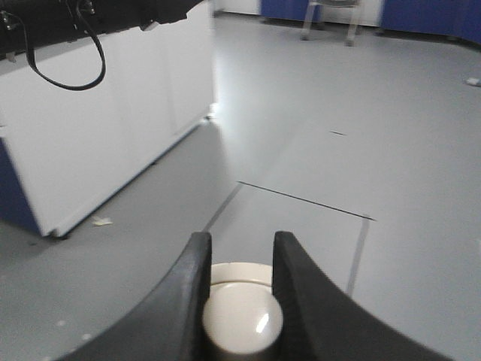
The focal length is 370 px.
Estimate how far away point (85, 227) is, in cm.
153.2
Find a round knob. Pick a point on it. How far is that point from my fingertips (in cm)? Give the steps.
Where the fingertips would meet: at (241, 262), depth ~ 12.0 cm
Round knob: at (242, 320), depth ~ 7.5 cm
Forward = object depth - fingertip depth = 7.5 - 12.0 = -4.5 cm
Right of the fingertips ~ 0.0 cm
Down from the fingertips ~ 0.0 cm
Total distance = sqrt(forward**2 + right**2 + down**2) = sqrt((-4.5)**2 + 0.0**2 + 0.0**2) = 4.5 cm
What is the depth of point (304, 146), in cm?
206.6
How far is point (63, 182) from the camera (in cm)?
139.7
